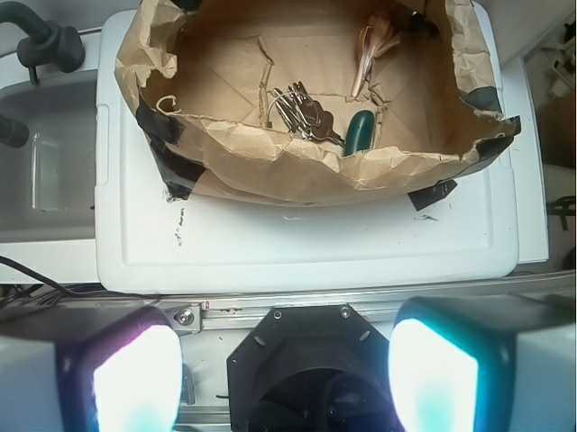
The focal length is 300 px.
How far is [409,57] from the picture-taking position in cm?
27.9

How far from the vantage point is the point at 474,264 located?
27.0cm

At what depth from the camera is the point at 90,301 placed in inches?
11.16

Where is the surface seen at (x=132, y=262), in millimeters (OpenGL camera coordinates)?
(-136, -40, -283)

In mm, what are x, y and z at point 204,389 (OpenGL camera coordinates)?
(-66, -159, -272)

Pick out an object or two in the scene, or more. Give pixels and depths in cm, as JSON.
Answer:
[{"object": "pickle", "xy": [358, 132], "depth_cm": 26.9}]

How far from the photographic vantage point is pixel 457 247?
27.2 cm

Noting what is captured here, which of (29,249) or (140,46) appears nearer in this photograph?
(140,46)

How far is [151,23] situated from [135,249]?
0.193 meters

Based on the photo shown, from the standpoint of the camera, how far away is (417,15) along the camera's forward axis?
0.244m

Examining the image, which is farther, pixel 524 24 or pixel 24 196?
pixel 24 196

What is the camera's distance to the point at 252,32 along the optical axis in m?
0.288

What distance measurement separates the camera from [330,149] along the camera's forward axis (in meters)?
0.284

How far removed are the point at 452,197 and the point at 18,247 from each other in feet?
1.446

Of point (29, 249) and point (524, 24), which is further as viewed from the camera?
point (29, 249)

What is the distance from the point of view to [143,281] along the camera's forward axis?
281mm

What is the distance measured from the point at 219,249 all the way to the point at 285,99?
6.23 inches

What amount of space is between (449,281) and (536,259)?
9.4 centimetres
